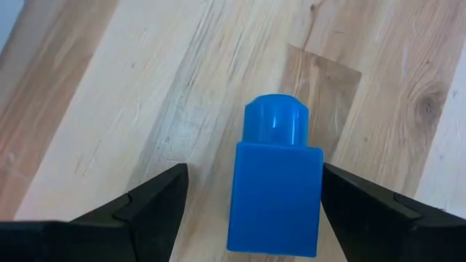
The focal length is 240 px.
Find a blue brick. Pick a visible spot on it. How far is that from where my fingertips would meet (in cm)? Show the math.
Where the fingertips would meet: pixel (256, 174), depth ≈ 11.0 cm
Blue brick: pixel (275, 196), depth ≈ 8.2 cm
Forward = object depth − fingertip depth = 8.2 − 11.0 = -2.8 cm
Right of the fingertips ≈ 0.4 cm
Down from the fingertips ≈ 0.3 cm
Straight-line distance = √(forward² + right² + down²) = √((-2.8)² + 0.4² + 0.3²) = 2.8 cm
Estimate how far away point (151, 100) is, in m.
0.117
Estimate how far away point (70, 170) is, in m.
0.114
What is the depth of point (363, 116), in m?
0.117
